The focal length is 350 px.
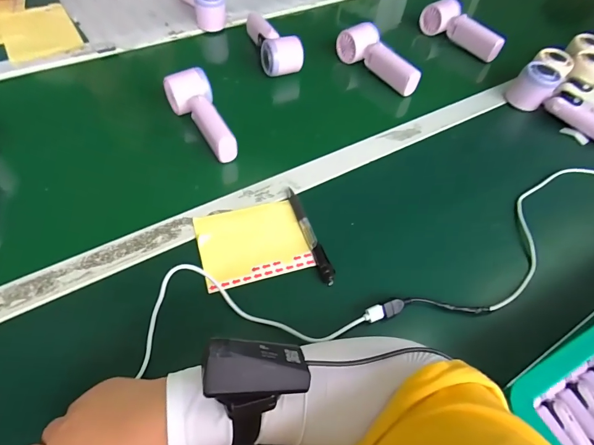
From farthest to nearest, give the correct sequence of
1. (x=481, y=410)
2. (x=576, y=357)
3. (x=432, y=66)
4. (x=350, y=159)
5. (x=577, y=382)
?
(x=432, y=66), (x=577, y=382), (x=350, y=159), (x=576, y=357), (x=481, y=410)

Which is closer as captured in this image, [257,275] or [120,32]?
[257,275]

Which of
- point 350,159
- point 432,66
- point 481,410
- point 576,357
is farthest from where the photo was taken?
point 432,66

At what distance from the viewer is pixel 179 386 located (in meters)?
0.23

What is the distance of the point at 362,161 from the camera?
0.51m

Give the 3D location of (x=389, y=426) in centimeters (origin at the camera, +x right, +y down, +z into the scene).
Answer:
(5.8, 12.9, 22.0)

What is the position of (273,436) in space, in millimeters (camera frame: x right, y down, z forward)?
(-16, 150, 239)

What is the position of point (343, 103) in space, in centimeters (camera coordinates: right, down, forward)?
(8.9, -22.7, 69.6)

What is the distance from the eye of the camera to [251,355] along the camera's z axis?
0.710ft

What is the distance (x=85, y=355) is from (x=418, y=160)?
0.49 metres

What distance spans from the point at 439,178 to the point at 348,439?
0.38 metres

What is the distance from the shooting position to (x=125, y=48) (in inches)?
25.37

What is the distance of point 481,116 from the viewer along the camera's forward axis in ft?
1.96

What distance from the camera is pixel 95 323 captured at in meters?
0.36

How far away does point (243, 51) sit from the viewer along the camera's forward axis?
0.76 m

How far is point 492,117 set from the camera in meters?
0.60

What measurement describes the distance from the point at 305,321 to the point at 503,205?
318mm

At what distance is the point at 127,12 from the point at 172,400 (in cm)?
76.4

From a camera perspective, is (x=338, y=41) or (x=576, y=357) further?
(x=338, y=41)

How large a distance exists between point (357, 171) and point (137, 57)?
1.602 feet

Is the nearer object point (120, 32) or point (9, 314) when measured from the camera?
point (9, 314)

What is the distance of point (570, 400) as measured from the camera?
0.58m

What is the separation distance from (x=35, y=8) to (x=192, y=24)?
0.31m
